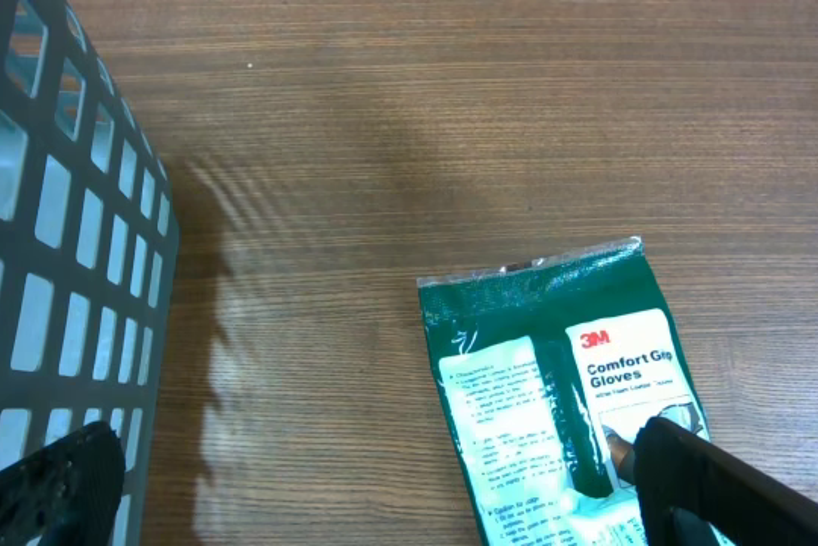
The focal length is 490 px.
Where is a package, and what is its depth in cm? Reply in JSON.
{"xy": [558, 358], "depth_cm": 26.0}
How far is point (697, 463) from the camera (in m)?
0.074
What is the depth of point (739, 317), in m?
0.281
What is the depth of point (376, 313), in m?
0.282
